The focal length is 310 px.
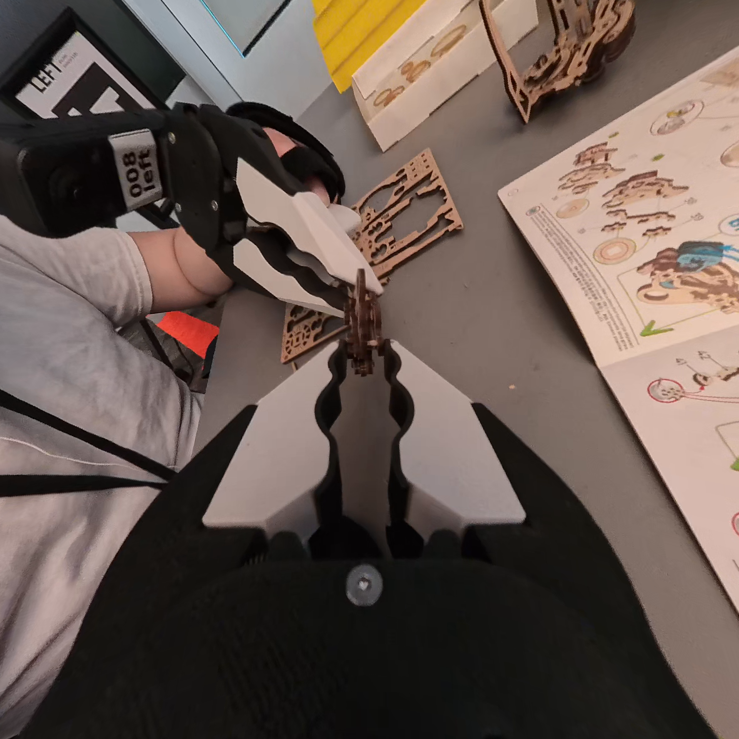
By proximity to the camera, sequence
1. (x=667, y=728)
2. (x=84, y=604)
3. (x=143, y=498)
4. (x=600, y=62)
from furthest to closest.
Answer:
(x=143, y=498) > (x=84, y=604) > (x=600, y=62) > (x=667, y=728)

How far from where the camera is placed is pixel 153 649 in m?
0.044

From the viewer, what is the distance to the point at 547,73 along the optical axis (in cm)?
21.9

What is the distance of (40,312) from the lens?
0.302m

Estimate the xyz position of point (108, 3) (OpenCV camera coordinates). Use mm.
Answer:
(-783, -1098, 930)

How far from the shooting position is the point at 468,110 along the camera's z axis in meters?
0.286

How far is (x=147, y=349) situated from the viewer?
6.176ft

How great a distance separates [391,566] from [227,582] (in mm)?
27

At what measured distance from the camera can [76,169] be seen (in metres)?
0.149

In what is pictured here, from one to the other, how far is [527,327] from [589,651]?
146mm

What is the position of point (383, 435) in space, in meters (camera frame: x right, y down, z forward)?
(0.008, 0.040, 0.188)

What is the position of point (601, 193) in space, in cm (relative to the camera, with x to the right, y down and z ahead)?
(12.2, -9.3, 16.3)

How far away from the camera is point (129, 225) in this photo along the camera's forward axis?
1.578 meters

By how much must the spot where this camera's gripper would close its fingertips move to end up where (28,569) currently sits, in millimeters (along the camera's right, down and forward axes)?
(-248, 160, 74)

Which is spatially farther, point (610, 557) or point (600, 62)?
point (600, 62)

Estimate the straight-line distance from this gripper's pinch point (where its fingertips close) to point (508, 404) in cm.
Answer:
7.7

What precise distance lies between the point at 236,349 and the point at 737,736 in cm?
38.2

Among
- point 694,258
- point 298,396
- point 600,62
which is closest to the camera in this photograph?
point 298,396

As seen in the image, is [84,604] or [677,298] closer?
[677,298]

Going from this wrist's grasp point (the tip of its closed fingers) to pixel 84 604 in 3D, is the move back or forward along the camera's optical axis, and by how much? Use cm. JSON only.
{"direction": "forward", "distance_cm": 9.6}

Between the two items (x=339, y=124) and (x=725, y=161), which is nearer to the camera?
(x=725, y=161)

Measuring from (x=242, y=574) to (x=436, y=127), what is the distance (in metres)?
0.384

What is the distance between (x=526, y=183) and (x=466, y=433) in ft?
0.669

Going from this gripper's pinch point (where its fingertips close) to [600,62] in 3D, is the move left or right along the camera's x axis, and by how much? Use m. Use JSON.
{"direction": "right", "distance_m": 0.147}

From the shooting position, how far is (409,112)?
0.318 metres

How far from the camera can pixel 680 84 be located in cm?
17.4

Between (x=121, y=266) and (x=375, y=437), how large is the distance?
1.294 ft
